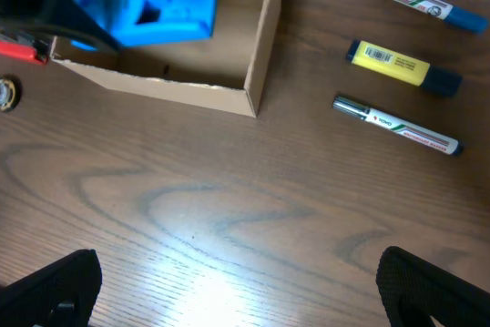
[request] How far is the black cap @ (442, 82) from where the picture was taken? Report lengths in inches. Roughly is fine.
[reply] around 12 inches
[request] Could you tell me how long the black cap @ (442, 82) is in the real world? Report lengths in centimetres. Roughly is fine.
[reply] around 3 centimetres
